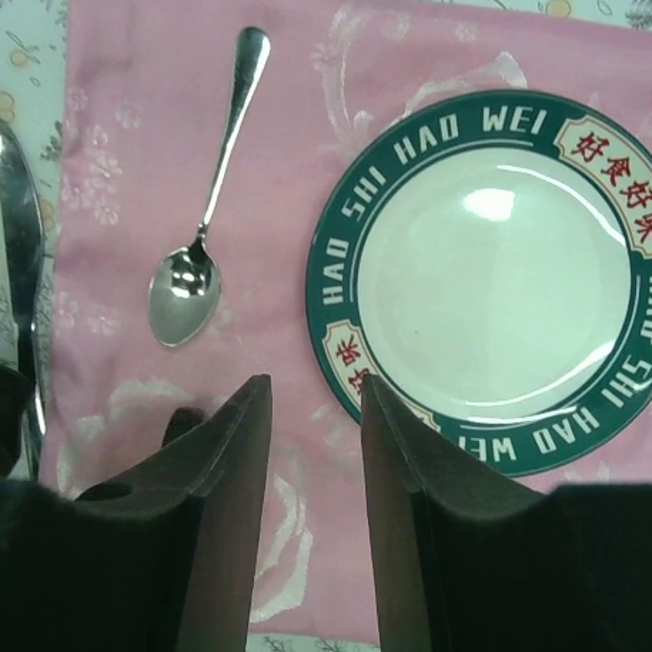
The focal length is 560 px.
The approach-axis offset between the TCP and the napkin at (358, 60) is 20.3 centimeters.
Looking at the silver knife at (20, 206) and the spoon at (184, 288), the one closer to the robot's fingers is the spoon.
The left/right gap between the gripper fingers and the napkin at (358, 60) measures 2.0 centimeters to the right.
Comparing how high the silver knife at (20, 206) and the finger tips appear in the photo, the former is higher.
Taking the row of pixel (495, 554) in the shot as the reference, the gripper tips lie above it.
